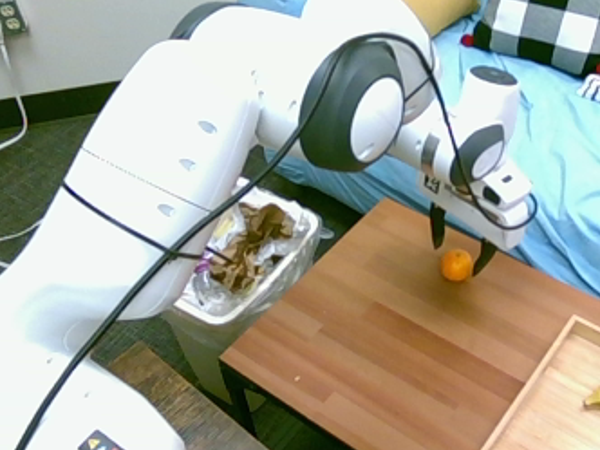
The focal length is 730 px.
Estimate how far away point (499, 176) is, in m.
1.058
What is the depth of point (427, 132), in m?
0.953
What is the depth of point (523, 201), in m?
1.076
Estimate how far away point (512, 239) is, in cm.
108.6
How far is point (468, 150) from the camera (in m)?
0.934
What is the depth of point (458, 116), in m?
0.953
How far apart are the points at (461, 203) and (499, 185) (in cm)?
9.3
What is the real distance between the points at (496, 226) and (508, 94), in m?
0.211
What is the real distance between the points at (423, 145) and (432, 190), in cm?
21.9
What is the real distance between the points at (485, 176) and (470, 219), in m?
0.156
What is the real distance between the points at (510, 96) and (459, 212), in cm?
22.7
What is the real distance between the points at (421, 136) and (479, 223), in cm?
21.8
